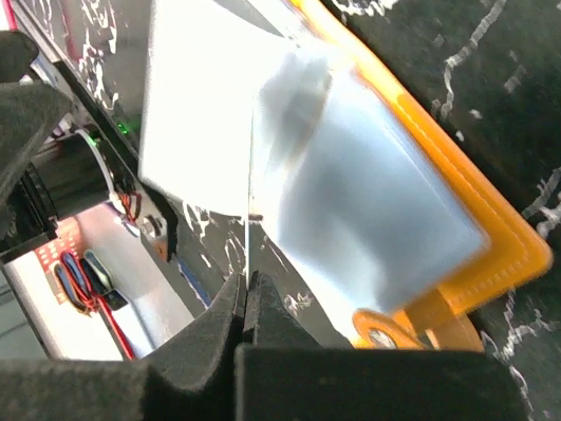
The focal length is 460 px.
What distance separates the pale blue card near (354, 203) from the camera? Use a full sentence. The pale blue card near (354, 203) sits 14.6 centimetres from the camera.
Now determine: the spot at pixel (180, 337) or the spot at pixel (393, 285), which is farther from the camera? Use a full sentence. Of the spot at pixel (180, 337) and the spot at pixel (393, 285), the camera is farther from the spot at pixel (393, 285).
Estimate the real-world distance between the pale blue card near (354, 203) and the spot at pixel (515, 126). Use a full sentence. A straight line from the pale blue card near (354, 203) to the spot at pixel (515, 126) would be 5.2 centimetres long.
Work out how far the spot at pixel (369, 41) is from the spot at pixel (505, 191). Use a full sentence. The Euclidean distance from the spot at pixel (369, 41) to the spot at pixel (505, 191) measures 5.6 centimetres.
The spot at pixel (369, 41) or the spot at pixel (419, 359), which one's closer? Use a full sentence. Of the spot at pixel (419, 359) and the spot at pixel (369, 41), the shallower in depth is the spot at pixel (419, 359).
